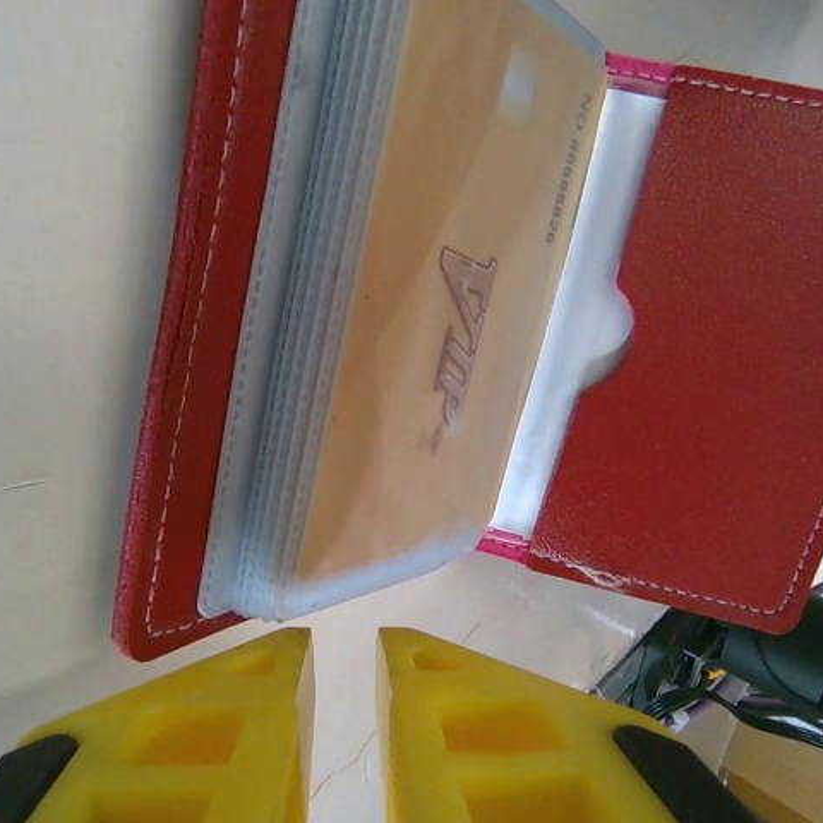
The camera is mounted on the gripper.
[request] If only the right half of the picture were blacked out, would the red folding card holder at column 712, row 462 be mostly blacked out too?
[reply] yes
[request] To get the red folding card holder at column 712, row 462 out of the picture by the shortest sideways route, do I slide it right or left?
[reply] right
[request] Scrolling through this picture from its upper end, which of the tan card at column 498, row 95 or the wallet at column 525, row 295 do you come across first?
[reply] the tan card
